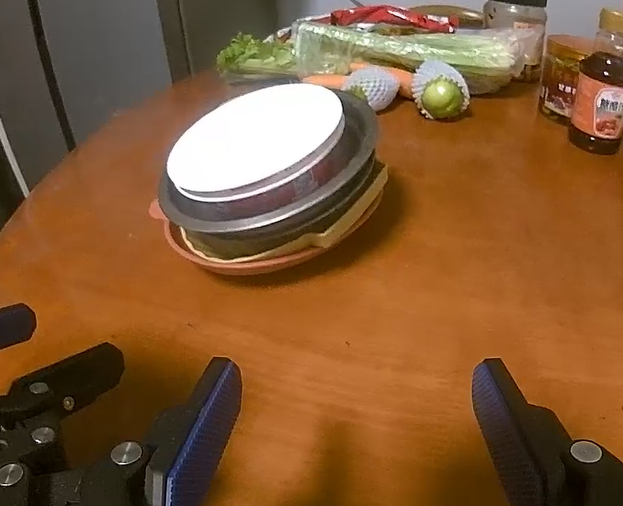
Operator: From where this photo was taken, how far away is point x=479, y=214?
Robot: 311 mm
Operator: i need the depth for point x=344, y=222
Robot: 250 mm
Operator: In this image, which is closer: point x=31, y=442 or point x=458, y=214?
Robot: Point x=31, y=442
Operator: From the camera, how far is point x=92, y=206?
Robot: 379 mm
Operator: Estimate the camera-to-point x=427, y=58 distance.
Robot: 457 mm
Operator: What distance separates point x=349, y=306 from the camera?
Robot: 255 mm
